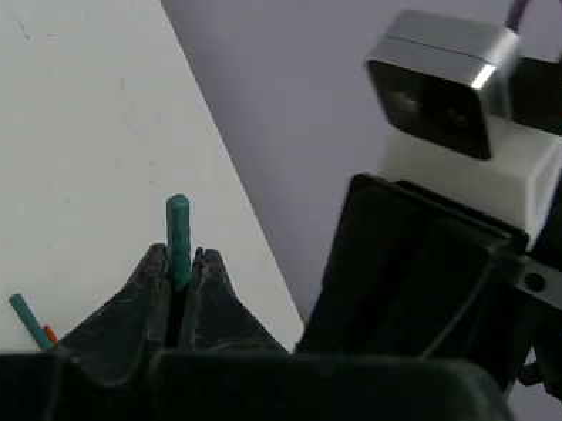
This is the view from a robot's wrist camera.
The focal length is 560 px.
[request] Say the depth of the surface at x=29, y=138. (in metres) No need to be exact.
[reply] approx. 0.44 metres
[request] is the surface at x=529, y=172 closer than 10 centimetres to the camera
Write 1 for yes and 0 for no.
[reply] 0
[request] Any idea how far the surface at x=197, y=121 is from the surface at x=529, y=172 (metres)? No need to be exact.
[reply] approx. 0.55 metres
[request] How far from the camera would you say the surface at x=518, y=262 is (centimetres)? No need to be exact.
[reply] approx. 19 centimetres
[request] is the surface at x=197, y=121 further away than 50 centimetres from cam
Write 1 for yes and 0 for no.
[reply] 1
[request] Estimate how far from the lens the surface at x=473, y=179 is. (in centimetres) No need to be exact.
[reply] approx. 20 centimetres
